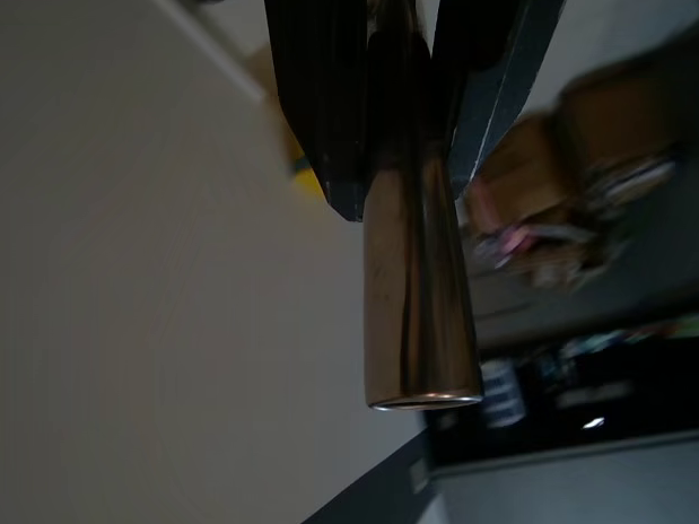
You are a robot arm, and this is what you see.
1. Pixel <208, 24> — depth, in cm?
82.6
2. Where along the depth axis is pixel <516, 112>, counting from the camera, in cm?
6.9
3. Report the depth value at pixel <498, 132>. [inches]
2.8
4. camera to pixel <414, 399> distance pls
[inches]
2.5
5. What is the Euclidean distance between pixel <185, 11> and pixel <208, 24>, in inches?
2.1
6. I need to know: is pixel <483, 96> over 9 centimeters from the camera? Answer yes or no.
no
